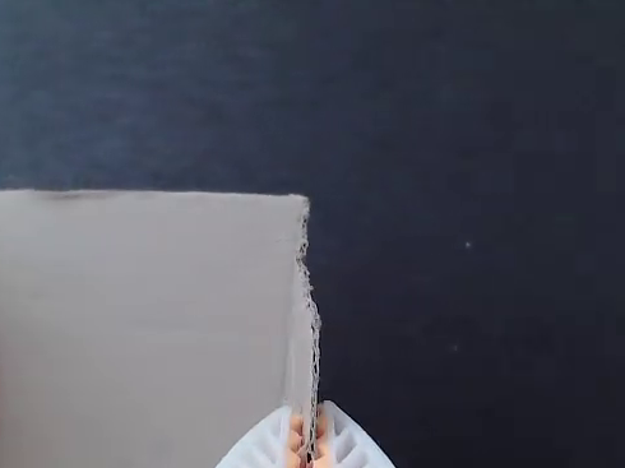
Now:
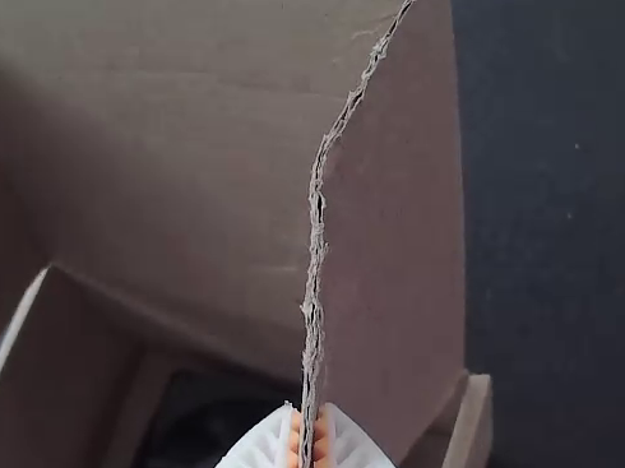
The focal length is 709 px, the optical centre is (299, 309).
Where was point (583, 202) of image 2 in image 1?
[472, 323]
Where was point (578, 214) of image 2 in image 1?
[465, 342]
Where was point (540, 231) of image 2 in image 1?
[417, 369]
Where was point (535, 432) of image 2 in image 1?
out of view
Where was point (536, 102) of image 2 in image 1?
[417, 178]
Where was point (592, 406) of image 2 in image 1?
out of view
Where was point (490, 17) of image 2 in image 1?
[363, 50]
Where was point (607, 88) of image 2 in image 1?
[512, 143]
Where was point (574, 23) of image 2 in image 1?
[471, 44]
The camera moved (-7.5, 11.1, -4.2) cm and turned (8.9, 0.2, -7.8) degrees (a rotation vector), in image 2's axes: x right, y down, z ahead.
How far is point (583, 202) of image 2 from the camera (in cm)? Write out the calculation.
In image 1: (472, 323)
Lens distortion: too large to triangulate
Depth ≈ 31.7 cm
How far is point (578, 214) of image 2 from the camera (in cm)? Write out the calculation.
In image 1: (465, 342)
Lens distortion: too large to triangulate
Depth ≈ 31.4 cm
